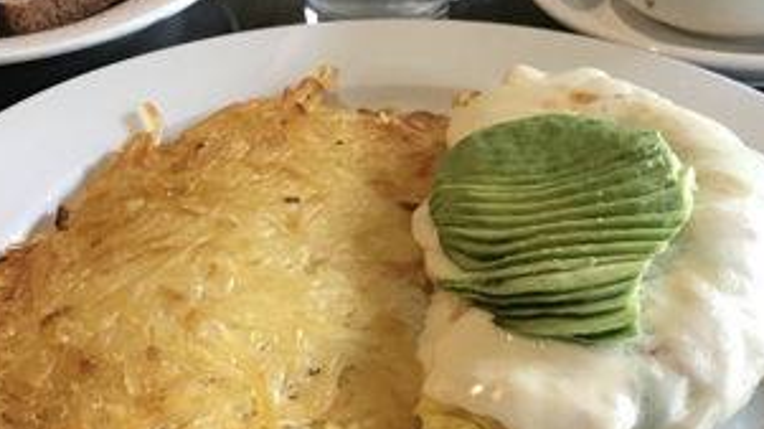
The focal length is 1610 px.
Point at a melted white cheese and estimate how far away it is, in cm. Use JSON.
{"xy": [684, 300], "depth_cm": 39.3}
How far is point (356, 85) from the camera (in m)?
0.524
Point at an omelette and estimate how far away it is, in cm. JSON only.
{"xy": [597, 285], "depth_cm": 38.3}
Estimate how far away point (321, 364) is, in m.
0.409
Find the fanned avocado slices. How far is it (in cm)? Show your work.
Position in the image: (559, 222)
Opposite edges: (440, 237), (691, 204)
Size in the image = √((691 - 440)² + (237 - 204)²) = 253 px
True size ≈ 6.3 cm
Distance from the camera = focal length × true size / size in the image = 1610 × 6.3 / 253 = 40.1 cm
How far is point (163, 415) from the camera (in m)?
0.391
